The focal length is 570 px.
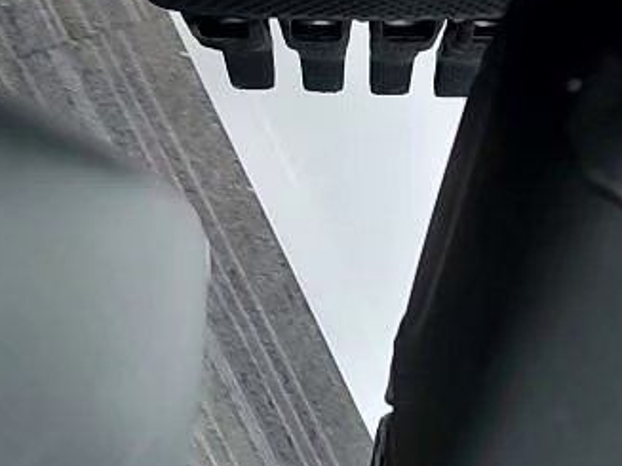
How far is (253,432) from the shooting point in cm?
55.5

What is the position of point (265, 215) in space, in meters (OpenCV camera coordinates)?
(-0.043, -0.018, 0.565)

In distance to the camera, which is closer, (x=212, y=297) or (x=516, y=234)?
(x=516, y=234)

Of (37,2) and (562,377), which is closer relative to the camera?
(562,377)

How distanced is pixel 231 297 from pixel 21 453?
0.392 meters

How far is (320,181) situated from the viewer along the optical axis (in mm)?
443

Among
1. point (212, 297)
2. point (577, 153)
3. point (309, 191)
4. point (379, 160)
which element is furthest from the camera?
point (212, 297)

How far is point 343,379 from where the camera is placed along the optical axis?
1.956 ft

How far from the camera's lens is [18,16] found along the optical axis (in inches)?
18.74

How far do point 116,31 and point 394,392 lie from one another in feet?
1.702

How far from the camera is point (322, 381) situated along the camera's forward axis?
0.585 meters

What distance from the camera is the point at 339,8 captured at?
8.0 cm

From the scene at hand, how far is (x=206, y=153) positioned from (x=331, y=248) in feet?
0.517

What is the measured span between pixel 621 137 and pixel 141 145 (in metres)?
0.516

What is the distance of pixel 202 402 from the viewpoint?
0.535 m

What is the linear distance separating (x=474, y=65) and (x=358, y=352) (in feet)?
1.444

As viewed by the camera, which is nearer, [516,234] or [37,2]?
[516,234]

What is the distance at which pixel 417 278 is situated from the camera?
6.2 centimetres

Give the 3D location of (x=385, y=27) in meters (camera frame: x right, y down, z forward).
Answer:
(0.015, -0.042, 0.112)

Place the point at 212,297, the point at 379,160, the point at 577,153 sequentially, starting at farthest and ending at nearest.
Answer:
the point at 212,297
the point at 379,160
the point at 577,153

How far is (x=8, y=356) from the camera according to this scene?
0.510 feet

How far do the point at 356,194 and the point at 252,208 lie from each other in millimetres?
177

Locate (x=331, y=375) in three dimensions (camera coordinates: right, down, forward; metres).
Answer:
(0.023, 0.144, 0.590)
